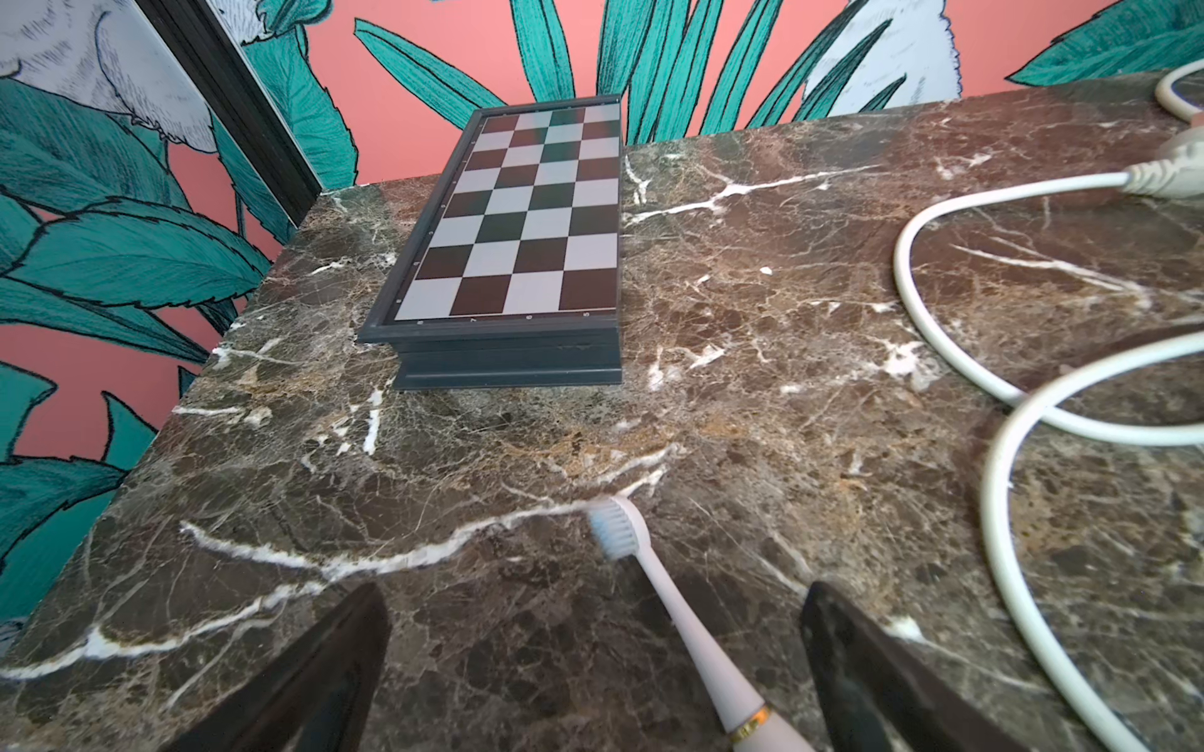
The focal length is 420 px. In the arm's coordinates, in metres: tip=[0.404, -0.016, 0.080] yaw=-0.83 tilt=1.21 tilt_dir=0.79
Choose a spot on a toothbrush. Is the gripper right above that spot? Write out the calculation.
Toothbrush: pixel (759, 729)
Spot straight below the gripper: (618, 660)
Offset right in the image ≈ 0.038 m
Offset up in the image ≈ -0.019 m
Image right, in the arm's axes = (cos(yaw), sin(yaw)) = (cos(-0.83), sin(-0.83)) = (0.675, -0.738)
Image up, in the arm's axes = (-sin(yaw), cos(yaw)) = (0.738, 0.675)
Move = offset right × image right + offset up × image up = 0.038 × (0.675, -0.738) + (-0.019) × (0.738, 0.675) = (0.012, -0.041) m
Target = tip + move = (0.404, -0.016) + (0.012, -0.041) = (0.416, -0.057) m
Length of the move = √(0.012² + (-0.041)²) = 0.043 m
Lined up (within 0.02 m)? 0.043 ≥ 0.02, so no
